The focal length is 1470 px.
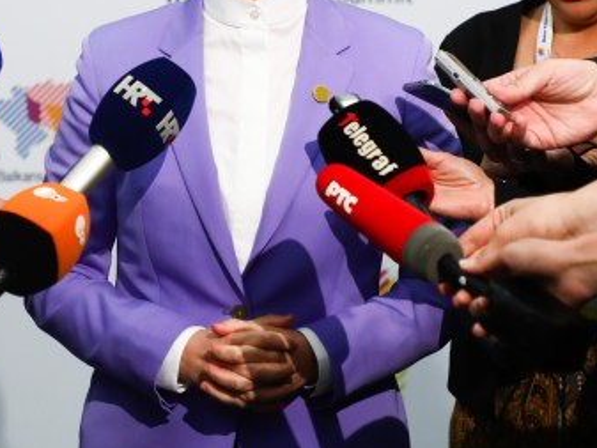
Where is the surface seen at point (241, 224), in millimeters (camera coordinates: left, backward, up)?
(83, -2145, 0)

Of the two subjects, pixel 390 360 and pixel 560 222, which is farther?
pixel 390 360

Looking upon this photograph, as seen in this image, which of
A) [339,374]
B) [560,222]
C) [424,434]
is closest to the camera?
[560,222]

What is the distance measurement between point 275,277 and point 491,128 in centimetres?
39

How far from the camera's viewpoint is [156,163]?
2.14 meters

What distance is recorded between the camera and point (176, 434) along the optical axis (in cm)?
210

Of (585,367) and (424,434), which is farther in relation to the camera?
(424,434)

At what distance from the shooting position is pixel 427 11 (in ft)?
12.1

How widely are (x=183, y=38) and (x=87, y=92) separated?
0.17 meters

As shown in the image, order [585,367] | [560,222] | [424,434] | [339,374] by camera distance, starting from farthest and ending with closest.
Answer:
[424,434], [585,367], [339,374], [560,222]

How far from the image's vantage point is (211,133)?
2.19 meters

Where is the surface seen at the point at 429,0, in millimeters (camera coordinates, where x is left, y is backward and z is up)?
(-329, -3694, 561)

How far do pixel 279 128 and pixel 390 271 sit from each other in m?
1.42

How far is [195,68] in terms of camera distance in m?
2.18

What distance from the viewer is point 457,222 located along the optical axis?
2.18 metres

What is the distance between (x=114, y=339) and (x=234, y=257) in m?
0.21

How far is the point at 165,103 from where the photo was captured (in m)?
1.91

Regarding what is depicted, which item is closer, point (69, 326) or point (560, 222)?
point (560, 222)

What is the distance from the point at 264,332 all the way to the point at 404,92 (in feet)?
1.41

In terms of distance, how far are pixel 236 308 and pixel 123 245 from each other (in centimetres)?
20

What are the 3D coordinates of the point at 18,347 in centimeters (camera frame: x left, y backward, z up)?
(72, -376, -32)

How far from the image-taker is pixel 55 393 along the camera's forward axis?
3.77 meters

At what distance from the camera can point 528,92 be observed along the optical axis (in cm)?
195
